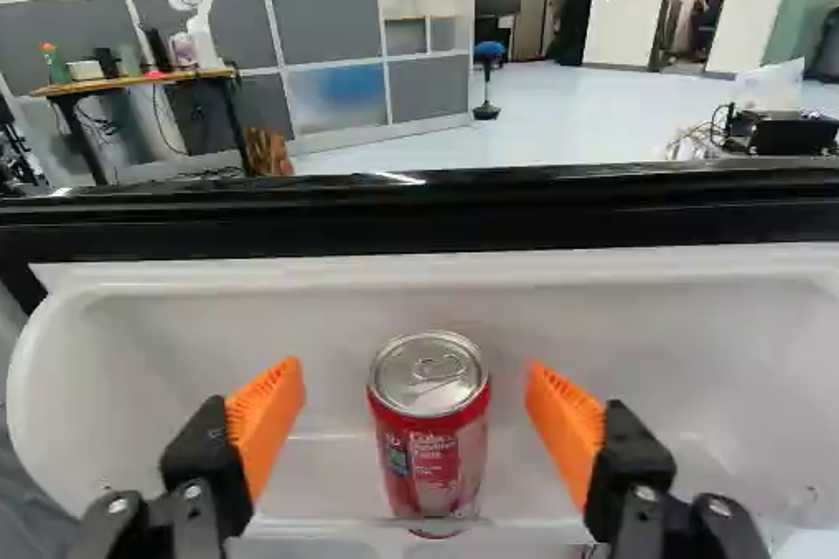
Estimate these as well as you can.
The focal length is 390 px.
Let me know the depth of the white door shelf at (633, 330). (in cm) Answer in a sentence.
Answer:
Measured from the camera, the white door shelf at (633, 330) is 20.0 cm away.
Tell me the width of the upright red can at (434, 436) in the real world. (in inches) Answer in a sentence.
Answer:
Measured across, the upright red can at (434, 436) comes to 1.9 in.
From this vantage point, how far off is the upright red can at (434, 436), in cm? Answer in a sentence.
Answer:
The upright red can at (434, 436) sits 16.3 cm from the camera.
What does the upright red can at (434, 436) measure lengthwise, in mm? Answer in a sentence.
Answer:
Taking its longest dimension, the upright red can at (434, 436) measures about 93 mm.
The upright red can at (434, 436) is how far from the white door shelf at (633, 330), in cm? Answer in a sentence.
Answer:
A string stretched from the white door shelf at (633, 330) to the upright red can at (434, 436) would measure 11.7 cm.
